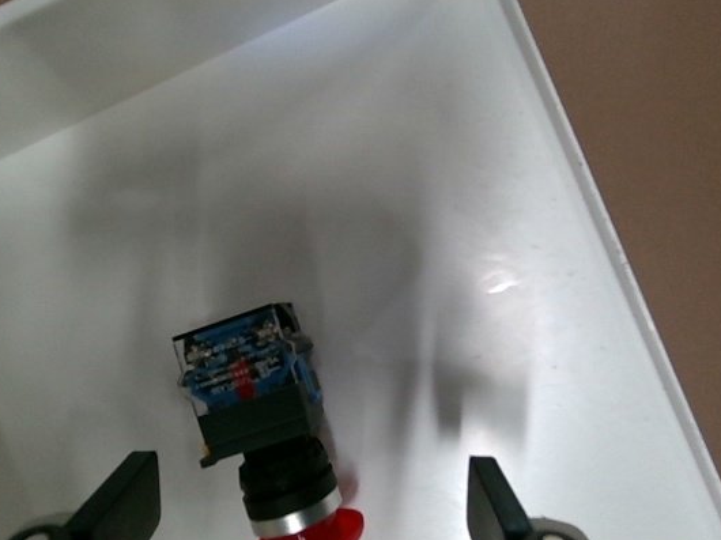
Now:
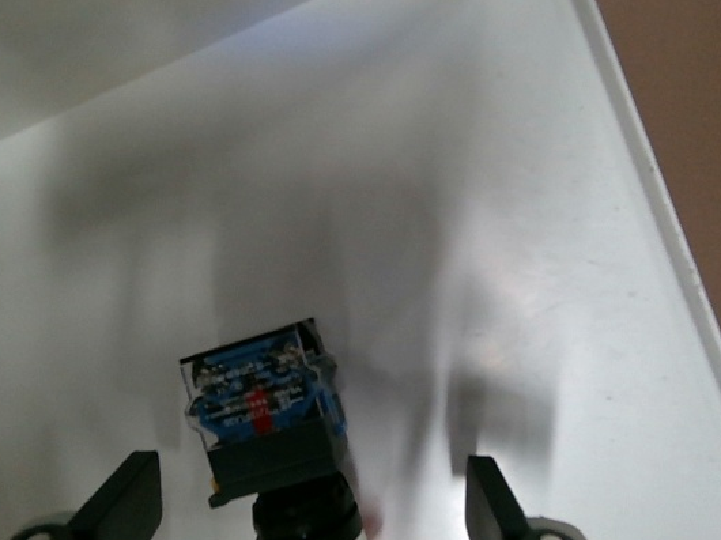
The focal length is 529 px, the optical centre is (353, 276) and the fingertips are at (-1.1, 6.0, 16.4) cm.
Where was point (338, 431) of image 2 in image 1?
[313, 399]
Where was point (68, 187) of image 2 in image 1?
[87, 187]
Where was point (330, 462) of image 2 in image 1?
[304, 424]
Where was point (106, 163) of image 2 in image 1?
[120, 166]
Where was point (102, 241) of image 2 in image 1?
[115, 237]
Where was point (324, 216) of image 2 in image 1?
[306, 212]
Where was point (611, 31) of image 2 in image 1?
[539, 45]
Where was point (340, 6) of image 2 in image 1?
[317, 24]
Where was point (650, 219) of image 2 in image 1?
[584, 207]
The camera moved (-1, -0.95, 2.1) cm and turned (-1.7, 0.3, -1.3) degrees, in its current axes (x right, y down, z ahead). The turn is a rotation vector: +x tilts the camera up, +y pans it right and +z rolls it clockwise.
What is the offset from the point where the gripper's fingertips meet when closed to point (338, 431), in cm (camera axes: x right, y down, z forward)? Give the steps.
In image 1: (313, 399)
Lens distortion: small
With the camera's turn undone = (313, 399) rotated by (1.7, -0.3, 1.3) degrees = (308, 382)
Shift in y = 382 - 431 = -49 px
Pixels from centre = 382 - 276 = 106 px
Depth = (focal length * move down - pixels from centre * move ahead) / shift = (529 * (-0.95) - 106 * 2.1) / (-49) = (-502.55 - 222.6) / (-49) = -725.15 / (-49) = 14.8 cm
Right of the camera = (x - centre x) * depth / focal length = (338 - 353) * 14.8 / 529 = -0.4 cm
Down from the camera = (y - centre y) * depth / focal length = (431 - 276) * 14.8 / 529 = 4.3 cm
From the fingertips = (right, down, depth) - fingertips = (-0.4, 4.3, 14.8) - (-1.1, 6.0, 16.4) = (0.7, -1.7, -1.6) cm
Between the fingers? maybe
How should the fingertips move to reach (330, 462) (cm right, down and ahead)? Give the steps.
In image 1: (304, 424)
Lens distortion: small
With the camera's turn undone = (304, 424) rotated by (1.7, -0.3, 1.3) degrees = (298, 406)
Shift in y = 406 - 462 = -56 px
Pixels from centre = 406 - 276 = 130 px
Depth = (focal length * move down - pixels from centre * move ahead) / shift = (529 * (-0.95) - 130 * 2.1) / (-56) = (-502.55 - 273) / (-56) = -775.55 / (-56) = 13.8 cm
Right of the camera = (x - centre x) * depth / focal length = (330 - 353) * 13.8 / 529 = -0.6 cm
Down from the camera = (y - centre y) * depth / focal length = (462 - 276) * 13.8 / 529 = 4.9 cm
From the fingertips = (right, down, depth) - fingertips = (-0.6, 4.9, 13.8) - (-1.1, 6.0, 16.4) = (0.5, -1.1, -2.6) cm
Between the fingers? maybe
